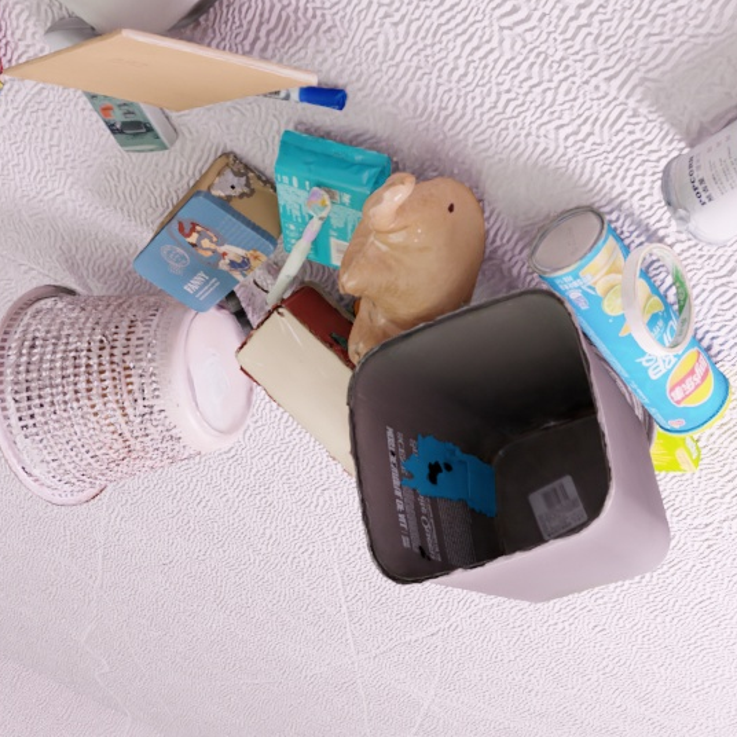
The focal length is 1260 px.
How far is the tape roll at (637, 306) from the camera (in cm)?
96.2
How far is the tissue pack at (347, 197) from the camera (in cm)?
103.8
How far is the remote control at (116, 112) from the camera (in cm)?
105.0
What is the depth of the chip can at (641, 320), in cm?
101.0
